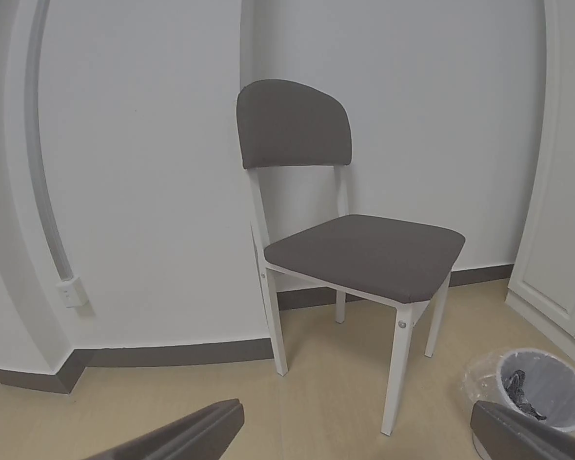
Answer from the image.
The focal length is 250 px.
Measured in 3D, the distance from the point at (173,233) to the point at (176,236) is 10 mm.
From the camera, the point at (290,286) is more distant than the point at (191,221) by 364 mm.
The camera sees the point at (195,245) at a depth of 682 mm.
